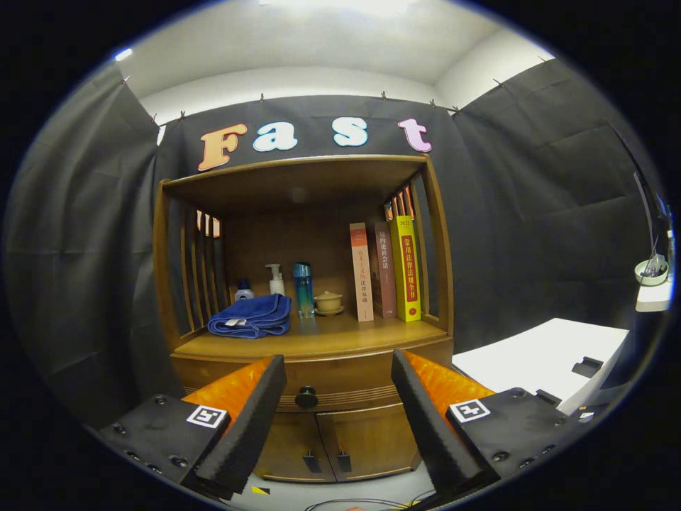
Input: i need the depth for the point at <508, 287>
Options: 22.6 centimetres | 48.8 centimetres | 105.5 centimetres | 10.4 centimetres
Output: 105.5 centimetres
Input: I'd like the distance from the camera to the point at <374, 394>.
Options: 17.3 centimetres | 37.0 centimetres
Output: 37.0 centimetres
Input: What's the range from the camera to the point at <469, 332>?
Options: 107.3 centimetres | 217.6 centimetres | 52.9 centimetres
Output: 107.3 centimetres
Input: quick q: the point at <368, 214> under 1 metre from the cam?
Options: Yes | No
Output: Yes
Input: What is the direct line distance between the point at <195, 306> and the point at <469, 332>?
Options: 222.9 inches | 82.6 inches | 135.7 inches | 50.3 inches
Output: 50.3 inches
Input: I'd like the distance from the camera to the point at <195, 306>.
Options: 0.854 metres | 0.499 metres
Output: 0.499 metres
